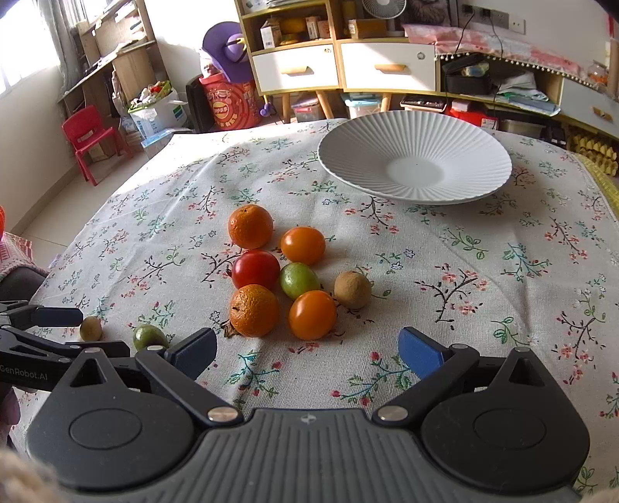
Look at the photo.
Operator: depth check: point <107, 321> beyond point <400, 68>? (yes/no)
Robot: no
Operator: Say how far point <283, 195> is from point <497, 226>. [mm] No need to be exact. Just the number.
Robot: 222
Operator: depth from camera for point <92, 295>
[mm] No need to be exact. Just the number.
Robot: 270
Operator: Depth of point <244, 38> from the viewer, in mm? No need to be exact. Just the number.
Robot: 936
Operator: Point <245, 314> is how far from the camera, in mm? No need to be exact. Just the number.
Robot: 185
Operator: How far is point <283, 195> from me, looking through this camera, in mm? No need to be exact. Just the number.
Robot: 308
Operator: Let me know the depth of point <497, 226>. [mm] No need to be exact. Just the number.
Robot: 223
